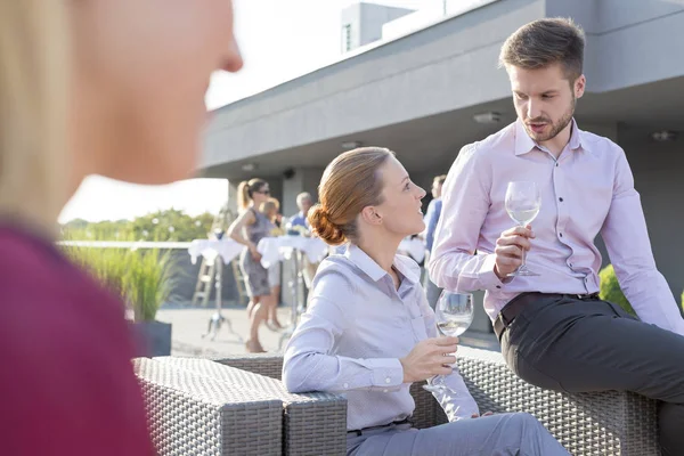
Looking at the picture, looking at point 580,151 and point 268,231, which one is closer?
point 580,151

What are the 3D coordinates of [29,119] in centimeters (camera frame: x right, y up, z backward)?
(-13, 5, -37)

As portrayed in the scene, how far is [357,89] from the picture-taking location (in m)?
13.8

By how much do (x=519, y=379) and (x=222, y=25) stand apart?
2605mm

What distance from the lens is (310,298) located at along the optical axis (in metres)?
2.54

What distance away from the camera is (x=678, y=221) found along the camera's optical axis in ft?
43.9

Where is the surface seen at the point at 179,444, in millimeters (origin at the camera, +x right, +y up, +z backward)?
(-446, -593, -2373)

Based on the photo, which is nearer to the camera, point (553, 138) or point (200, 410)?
point (200, 410)

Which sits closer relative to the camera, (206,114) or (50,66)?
(50,66)

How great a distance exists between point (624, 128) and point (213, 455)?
11.7m

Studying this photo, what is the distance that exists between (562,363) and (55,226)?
2.37 m

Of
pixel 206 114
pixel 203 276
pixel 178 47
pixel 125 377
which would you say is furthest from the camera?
pixel 203 276

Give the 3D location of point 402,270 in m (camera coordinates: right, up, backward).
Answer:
(0.20, -0.14, -2.79)

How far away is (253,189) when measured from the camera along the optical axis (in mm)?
10203

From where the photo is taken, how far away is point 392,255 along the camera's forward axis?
9.23 feet

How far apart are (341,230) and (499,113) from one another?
9163 mm

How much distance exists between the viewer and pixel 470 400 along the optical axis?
2809 mm

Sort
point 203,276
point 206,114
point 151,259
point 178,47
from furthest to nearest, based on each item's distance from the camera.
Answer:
point 203,276, point 151,259, point 206,114, point 178,47

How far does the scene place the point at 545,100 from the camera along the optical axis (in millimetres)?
2865

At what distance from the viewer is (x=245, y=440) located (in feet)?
7.03

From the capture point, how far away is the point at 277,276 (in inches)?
444

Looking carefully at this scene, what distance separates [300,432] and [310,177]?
18.0 metres

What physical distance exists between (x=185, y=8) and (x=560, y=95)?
257cm
